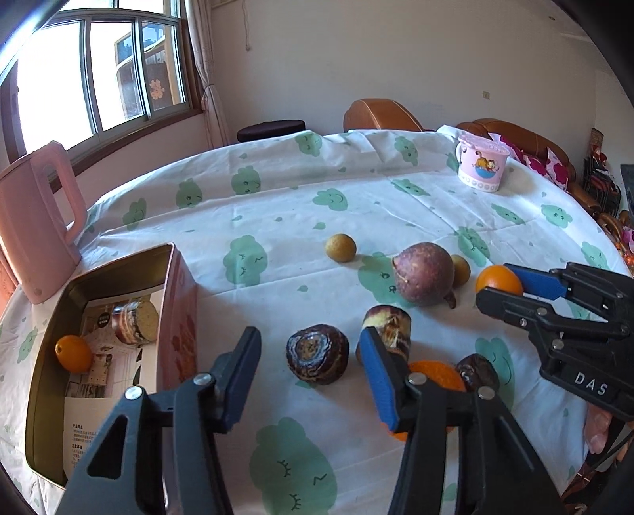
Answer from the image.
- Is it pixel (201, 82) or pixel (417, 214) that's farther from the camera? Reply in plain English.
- Pixel (201, 82) is deeper.
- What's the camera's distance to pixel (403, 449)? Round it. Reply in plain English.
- 10cm or so.
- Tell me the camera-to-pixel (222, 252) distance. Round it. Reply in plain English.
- 24cm, roughly.
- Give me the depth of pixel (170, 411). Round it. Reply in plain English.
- Approximately 6cm.
